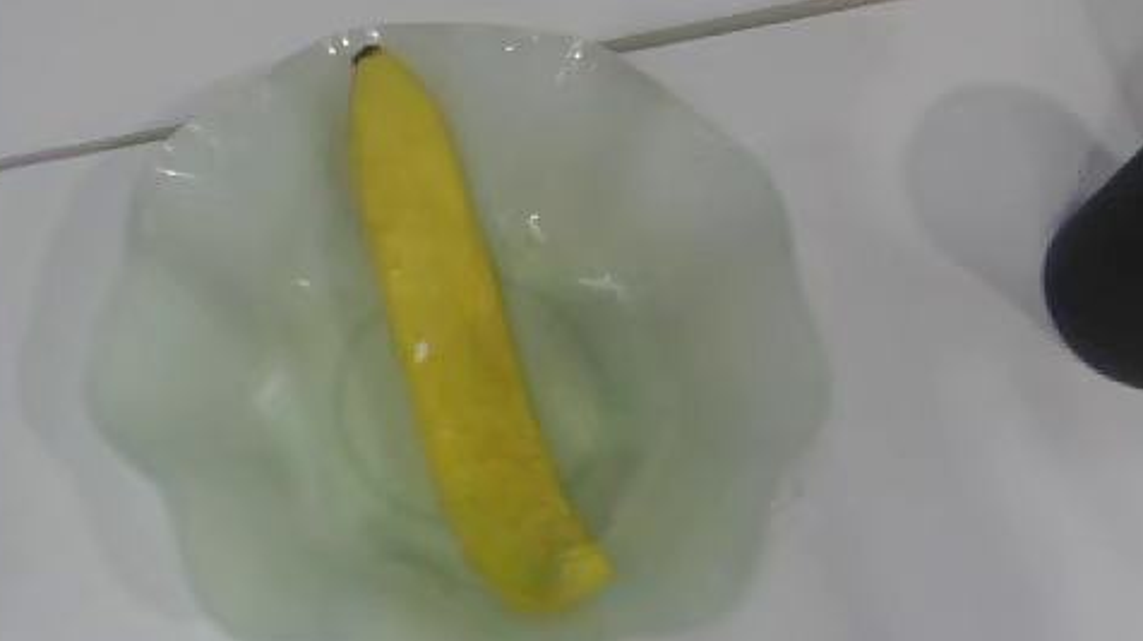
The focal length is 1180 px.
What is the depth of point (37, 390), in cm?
38.8
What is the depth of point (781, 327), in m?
0.385
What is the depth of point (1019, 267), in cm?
45.4
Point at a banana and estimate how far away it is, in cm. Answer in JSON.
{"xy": [524, 536], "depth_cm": 34.1}
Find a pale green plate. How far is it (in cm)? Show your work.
Location: (246, 380)
Opposite edges: (163, 493), (782, 207)
Size in the image = sqrt((782 - 163)^2 + (493 - 207)^2) = 682 px
Real size ≈ 21.0 cm
Distance from the camera = focal length * real size / size in the image = 1180 * 21.0 / 682 = 36.3 cm
